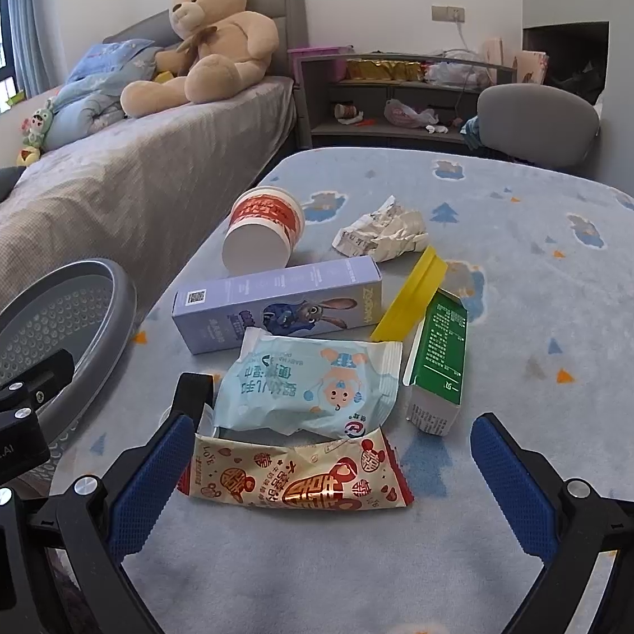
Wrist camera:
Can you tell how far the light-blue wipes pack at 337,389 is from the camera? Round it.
20 centimetres, roughly.
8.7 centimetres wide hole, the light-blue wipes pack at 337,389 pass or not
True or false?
true
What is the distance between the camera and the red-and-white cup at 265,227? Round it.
I'd say 24 centimetres.
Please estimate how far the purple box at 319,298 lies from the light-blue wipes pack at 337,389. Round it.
approx 7 centimetres
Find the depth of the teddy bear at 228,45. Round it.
Approximately 113 centimetres.
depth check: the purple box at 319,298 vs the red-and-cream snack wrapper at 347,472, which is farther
The purple box sits farther back.
